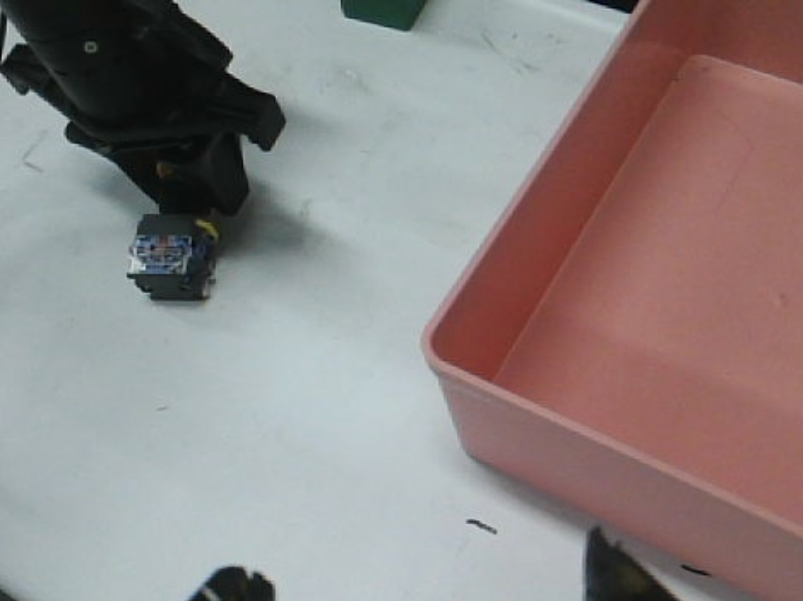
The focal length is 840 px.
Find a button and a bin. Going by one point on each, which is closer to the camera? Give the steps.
Button: pixel (173, 252), depth ≈ 45.4 cm
Bin: pixel (548, 430), depth ≈ 32.1 cm
Compare the depths: 32.1 < 45.4
Answer: bin
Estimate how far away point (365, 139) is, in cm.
51.6
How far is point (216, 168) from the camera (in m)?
0.439
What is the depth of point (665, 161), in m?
0.482
